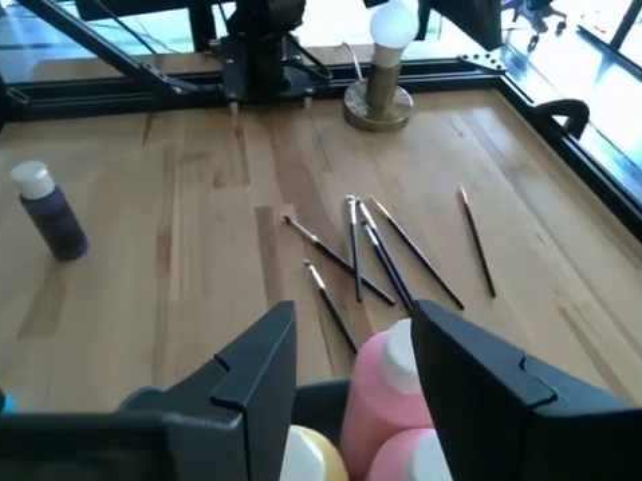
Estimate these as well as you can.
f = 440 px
Query: Should the pink bottle at (385,409) go down or up in the frame in order to reach the purple bottle at (42,198)?
(A) down
(B) up
Result: (B)
Query: With an aperture of 0.02 m, is the gripper too narrow for the purple bottle at (42,198)?
(A) No
(B) Yes
Result: (B)
Query: To be horizontally centred in the wrist-camera photo, does the purple bottle at (42,198) need to move right or left?
(A) right
(B) left
Result: (A)
Query: Does moving the thin paintbrush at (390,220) to where the pink bottle at (385,409) is mean moving it farther from the camera or closer to the camera?
(A) closer
(B) farther
Result: (A)
Query: How far should the thin paintbrush at (390,220) move left/right, up/down and forward/back, in the camera's frame, to reach where the purple bottle at (42,198) is?
(A) 0.316 m to the right / 0.014 m up / 0.102 m back
(B) 0.316 m to the left / 0.014 m up / 0.102 m back
Result: (B)
Query: Which way, left or right, should the pink bottle at (385,409) be dragged across the image to reach the purple bottle at (42,198)?
(A) right
(B) left
Result: (B)
